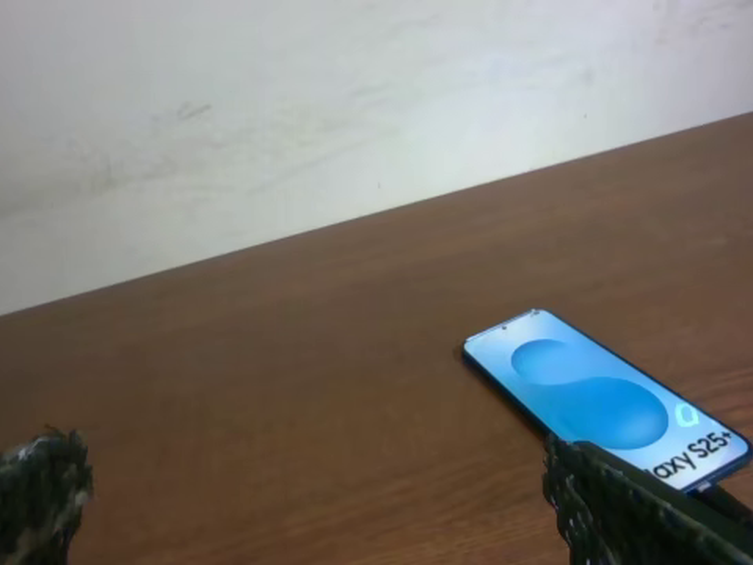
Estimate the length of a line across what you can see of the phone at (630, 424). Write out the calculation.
True size ≈ 15.9 cm
Edges: (485, 331), (716, 480)
Apparent size = √((716 − 485)² + (480 − 331)²) = 275 px
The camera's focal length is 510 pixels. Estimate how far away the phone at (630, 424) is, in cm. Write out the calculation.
Distance from the camera = focal length × true size ÷ apparent size = 510 × 15.9 ÷ 275 = 29.5 cm
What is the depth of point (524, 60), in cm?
57.6
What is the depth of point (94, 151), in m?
0.56
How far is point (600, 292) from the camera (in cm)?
39.9
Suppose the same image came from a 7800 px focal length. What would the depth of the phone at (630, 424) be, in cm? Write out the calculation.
Distance from the camera = focal length × true size ÷ apparent size = 7800 × 15.9 ÷ 275 = 451.0 cm
